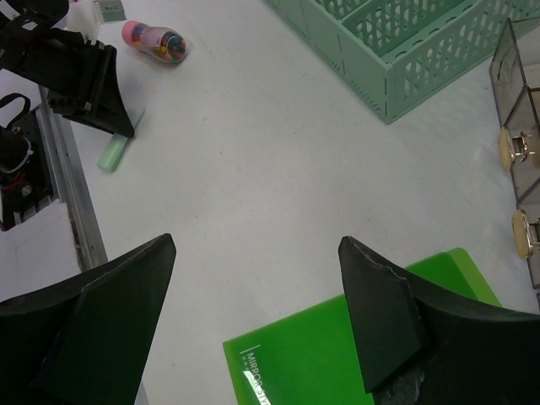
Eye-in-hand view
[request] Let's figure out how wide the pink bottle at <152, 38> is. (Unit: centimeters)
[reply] 4.6cm.
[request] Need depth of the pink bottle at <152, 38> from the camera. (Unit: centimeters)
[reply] 50.5cm.
